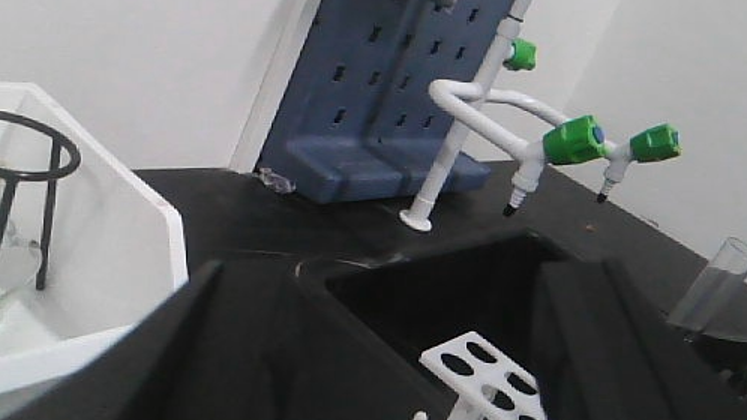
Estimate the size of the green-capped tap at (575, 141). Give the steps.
Physical span ~ 5.4 cm
Opposite edges: (544, 152), (601, 133)
Span in pixels = sqrt((601 - 544)**2 + (152 - 133)**2) = 60 px
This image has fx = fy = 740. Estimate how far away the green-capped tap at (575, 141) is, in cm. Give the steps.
Distance = focal length * physical span / span in pixels = 740 * 5.4 / 60 = 66.6 cm
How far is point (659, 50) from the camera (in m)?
1.425
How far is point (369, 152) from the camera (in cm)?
95.0
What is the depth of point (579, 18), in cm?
136.8
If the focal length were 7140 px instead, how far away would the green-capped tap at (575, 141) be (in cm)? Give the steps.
Distance = focal length * physical span / span in pixels = 7140 * 5.4 / 60 = 642.6 cm
